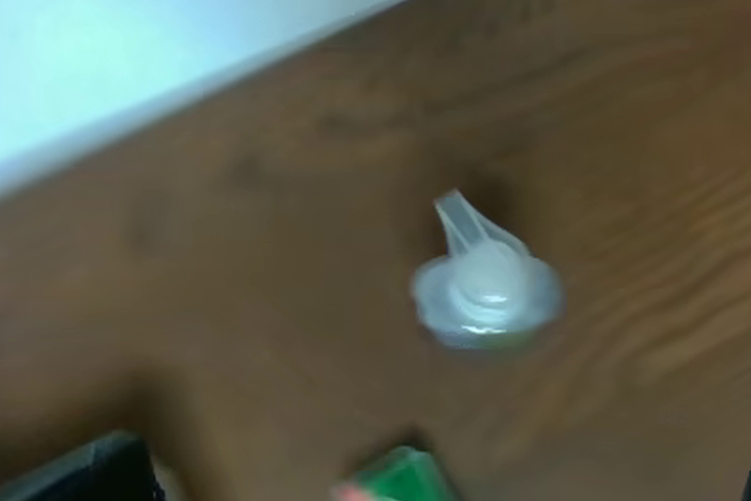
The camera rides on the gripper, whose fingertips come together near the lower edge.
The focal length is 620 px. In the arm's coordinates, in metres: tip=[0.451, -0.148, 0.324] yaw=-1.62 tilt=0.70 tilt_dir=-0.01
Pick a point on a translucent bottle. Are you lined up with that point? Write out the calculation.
Translucent bottle: pixel (486, 291)
Where the gripper would land if it went straight down: (455, 448)
Gap right in the image: about 0.015 m
Gap up in the image: about 0.071 m
Image right, in the arm's axes = (cos(yaw), sin(yaw)) = (cos(-1.62), sin(-1.62)) = (-0.049, -0.999)
Image up, in the arm's axes = (-sin(yaw), cos(yaw)) = (0.999, -0.049)
Move = gap right * image right + gap up * image up = 0.015 * (-0.049, -0.999) + 0.071 * (0.999, -0.049) = (0.070, -0.018) m
New position = tip + move = (0.451, -0.148) + (0.070, -0.018) = (0.521, -0.166) m
Distance to move = sqrt(0.070^2 + (-0.018)^2) = 0.072 m
Lined up (within 0.02 m)? 0.072 >= 0.02, so no
